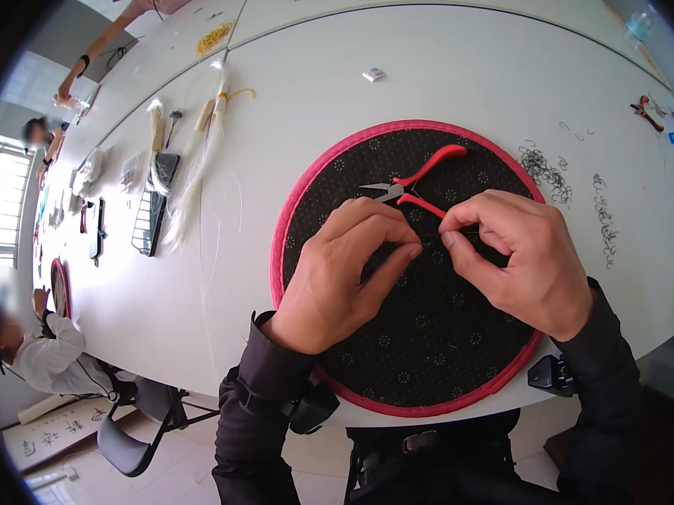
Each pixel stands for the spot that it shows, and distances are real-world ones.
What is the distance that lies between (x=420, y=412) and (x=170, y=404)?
1077 millimetres

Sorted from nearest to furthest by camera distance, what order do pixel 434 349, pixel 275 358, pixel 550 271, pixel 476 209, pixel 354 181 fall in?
pixel 550 271, pixel 476 209, pixel 275 358, pixel 434 349, pixel 354 181

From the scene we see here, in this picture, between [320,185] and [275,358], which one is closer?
[275,358]

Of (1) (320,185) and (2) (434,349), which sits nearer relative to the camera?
(2) (434,349)

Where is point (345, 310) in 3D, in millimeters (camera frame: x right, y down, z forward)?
(5, 39, 171)

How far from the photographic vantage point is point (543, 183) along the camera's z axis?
210 mm

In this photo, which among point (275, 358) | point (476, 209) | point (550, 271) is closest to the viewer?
point (550, 271)

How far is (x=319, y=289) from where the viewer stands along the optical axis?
16.0cm

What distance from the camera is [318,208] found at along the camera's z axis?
0.254 m

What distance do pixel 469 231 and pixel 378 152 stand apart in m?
0.124

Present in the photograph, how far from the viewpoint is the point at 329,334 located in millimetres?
178

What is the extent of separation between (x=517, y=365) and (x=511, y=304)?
0.380 feet

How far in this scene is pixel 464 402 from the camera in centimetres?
20.3

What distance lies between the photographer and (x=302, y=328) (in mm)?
176

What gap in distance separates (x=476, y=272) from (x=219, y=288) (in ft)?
0.920

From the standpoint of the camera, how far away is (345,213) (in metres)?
0.178

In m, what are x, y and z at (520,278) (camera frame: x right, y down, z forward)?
(0.114, 0.015, 0.131)

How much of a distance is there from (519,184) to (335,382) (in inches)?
10.80

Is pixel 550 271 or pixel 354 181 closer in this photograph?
pixel 550 271

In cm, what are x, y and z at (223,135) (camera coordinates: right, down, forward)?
(-15.8, -16.2, 30.6)

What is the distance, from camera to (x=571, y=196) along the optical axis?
199 mm

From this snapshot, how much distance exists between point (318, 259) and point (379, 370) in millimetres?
138

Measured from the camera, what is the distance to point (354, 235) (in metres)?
0.164
